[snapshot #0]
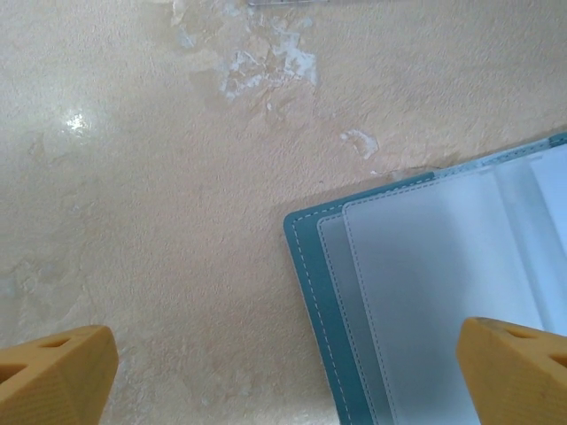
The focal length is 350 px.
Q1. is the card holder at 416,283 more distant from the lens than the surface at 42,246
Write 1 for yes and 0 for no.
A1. 0

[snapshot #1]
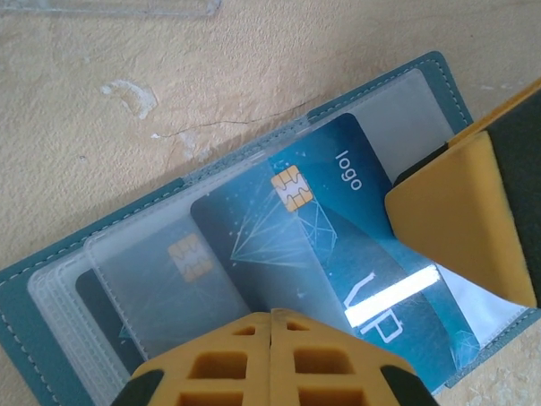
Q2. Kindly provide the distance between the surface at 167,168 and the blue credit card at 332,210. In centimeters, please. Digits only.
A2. 4.9

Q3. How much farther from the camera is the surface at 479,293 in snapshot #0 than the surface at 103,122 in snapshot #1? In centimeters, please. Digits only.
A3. 2.4

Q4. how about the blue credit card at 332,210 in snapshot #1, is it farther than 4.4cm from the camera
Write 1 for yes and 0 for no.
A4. 1

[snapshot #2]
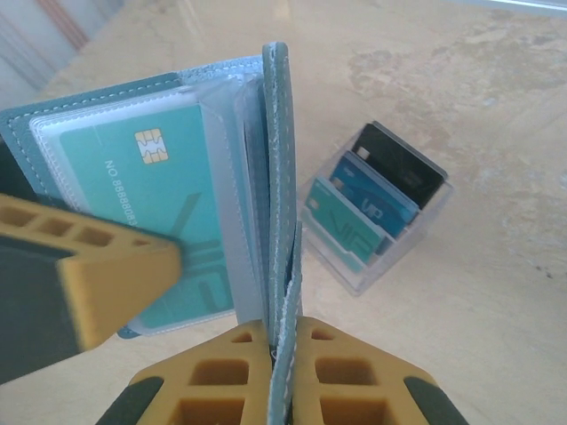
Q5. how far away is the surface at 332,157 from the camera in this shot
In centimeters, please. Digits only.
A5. 34.2

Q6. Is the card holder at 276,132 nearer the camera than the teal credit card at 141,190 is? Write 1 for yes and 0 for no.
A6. 1

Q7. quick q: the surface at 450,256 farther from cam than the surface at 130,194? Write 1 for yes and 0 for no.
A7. 1

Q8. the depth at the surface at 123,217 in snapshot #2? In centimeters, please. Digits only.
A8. 12.2

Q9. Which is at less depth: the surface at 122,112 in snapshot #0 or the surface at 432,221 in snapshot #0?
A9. surface at 432,221 in snapshot #0

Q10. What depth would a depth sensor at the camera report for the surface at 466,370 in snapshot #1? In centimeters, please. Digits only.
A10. 12.6

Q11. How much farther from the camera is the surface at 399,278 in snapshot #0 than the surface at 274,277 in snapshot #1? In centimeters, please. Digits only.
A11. 2.9

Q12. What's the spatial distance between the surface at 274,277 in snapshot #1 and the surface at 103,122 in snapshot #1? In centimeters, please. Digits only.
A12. 6.5

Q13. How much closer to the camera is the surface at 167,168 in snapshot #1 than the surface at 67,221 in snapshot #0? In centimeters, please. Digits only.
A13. 4.8

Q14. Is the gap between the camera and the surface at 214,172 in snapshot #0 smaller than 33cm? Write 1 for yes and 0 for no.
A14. 1

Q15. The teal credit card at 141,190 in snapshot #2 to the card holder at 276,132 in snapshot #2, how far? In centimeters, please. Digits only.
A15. 6.4

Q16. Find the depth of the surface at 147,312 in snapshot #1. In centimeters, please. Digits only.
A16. 8.9

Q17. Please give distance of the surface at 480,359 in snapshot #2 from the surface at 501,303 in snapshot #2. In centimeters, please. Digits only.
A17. 5.2

